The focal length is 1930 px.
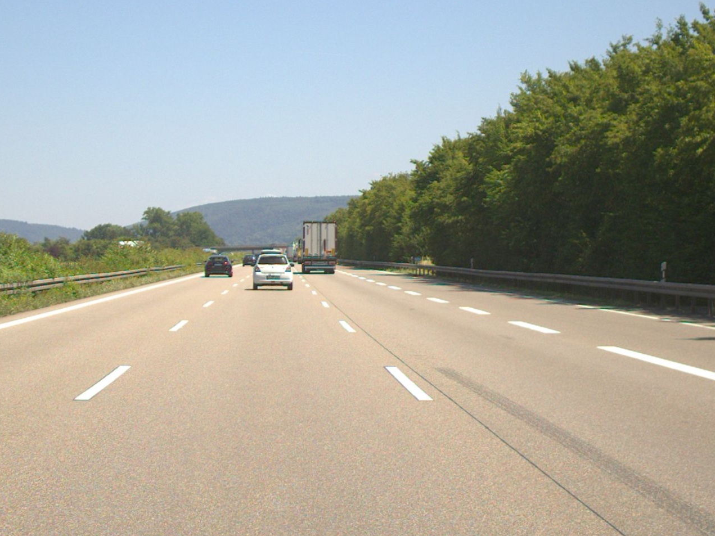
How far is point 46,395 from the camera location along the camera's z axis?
19.8 metres

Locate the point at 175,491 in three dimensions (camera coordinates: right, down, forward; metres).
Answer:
(-1.14, 1.40, 12.08)

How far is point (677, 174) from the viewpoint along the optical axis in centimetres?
5779

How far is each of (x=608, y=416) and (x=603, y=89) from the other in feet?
199

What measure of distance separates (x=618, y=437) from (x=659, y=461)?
175 centimetres

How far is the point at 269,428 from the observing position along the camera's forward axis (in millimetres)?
16292

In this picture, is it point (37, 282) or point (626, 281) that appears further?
point (626, 281)

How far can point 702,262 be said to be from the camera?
191 ft

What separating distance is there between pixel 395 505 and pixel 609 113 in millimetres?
60283

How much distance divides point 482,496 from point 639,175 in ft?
197

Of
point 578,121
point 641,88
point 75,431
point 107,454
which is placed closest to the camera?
point 107,454

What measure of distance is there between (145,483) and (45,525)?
1836 millimetres

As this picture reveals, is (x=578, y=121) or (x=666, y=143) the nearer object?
(x=666, y=143)

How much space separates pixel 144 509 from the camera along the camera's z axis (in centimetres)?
1134

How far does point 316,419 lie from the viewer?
1734 centimetres

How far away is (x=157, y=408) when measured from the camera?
60.3 feet

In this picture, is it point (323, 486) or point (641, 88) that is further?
point (641, 88)

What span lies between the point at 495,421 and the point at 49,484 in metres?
5.71

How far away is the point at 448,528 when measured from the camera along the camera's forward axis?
10623 mm

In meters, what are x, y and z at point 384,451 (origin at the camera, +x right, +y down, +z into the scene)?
(0.20, 1.38, 14.61)

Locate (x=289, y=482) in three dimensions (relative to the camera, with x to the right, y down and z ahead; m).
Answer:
(-0.44, 1.40, 12.65)

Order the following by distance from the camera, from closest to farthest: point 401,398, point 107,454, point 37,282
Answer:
point 107,454
point 401,398
point 37,282

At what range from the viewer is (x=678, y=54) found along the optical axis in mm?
59258
